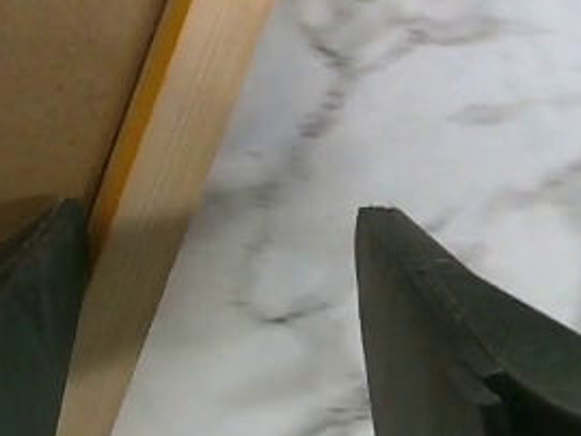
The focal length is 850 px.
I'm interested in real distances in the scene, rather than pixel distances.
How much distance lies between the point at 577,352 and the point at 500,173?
0.443 ft

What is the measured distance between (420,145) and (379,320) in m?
0.075

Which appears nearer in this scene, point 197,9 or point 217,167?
point 197,9

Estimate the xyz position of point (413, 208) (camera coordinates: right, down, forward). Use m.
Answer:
(0.029, -0.003, 0.206)

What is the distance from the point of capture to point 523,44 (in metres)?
0.203

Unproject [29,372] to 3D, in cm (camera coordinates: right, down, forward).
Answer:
(-3.5, 2.1, 11.6)

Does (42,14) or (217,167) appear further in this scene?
(217,167)

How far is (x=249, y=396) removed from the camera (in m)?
0.203

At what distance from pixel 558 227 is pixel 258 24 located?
12.2 cm

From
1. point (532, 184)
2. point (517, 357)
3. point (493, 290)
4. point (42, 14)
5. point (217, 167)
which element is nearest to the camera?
point (517, 357)

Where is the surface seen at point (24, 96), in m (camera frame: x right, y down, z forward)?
(-0.044, -0.020, 0.138)

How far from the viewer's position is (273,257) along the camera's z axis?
19.1cm

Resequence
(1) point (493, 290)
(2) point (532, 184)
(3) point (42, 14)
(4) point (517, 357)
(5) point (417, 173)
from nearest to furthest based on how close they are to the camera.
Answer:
(4) point (517, 357) → (1) point (493, 290) → (3) point (42, 14) → (5) point (417, 173) → (2) point (532, 184)

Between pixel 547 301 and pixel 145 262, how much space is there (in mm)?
131

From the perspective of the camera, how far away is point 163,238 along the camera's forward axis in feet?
0.524

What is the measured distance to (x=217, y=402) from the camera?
0.653 ft

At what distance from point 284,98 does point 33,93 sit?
0.056 meters

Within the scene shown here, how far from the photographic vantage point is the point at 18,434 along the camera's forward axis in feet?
0.367

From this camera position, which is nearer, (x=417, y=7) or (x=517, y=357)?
(x=517, y=357)

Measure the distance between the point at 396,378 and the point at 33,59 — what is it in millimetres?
76

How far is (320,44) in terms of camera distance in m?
0.175

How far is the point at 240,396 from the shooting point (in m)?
0.202

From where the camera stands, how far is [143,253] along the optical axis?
0.159 meters
